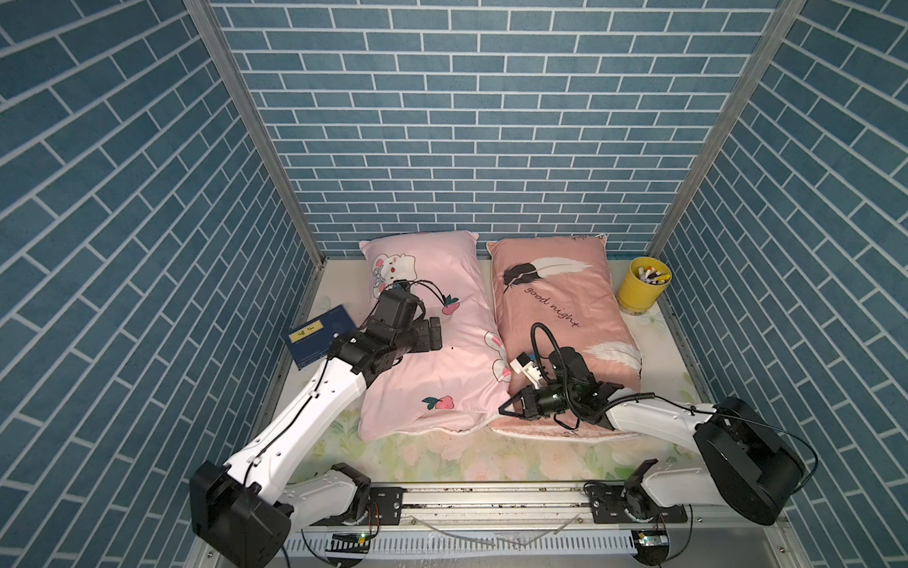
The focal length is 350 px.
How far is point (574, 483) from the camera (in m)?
0.800
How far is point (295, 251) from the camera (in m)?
1.136
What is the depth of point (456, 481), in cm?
78.6
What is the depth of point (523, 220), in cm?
114.5
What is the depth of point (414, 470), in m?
0.802
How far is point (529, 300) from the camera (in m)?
1.016
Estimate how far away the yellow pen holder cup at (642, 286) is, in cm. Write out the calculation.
Endpoints: (624, 275), (659, 296)
Real span ~ 12.3 cm
Apparent span = sqrt((659 - 624)**2 + (296 - 275)**2) = 41 px
Depth = focal length * real span / apparent span = 350 * 12.3 / 41 = 105.0 cm
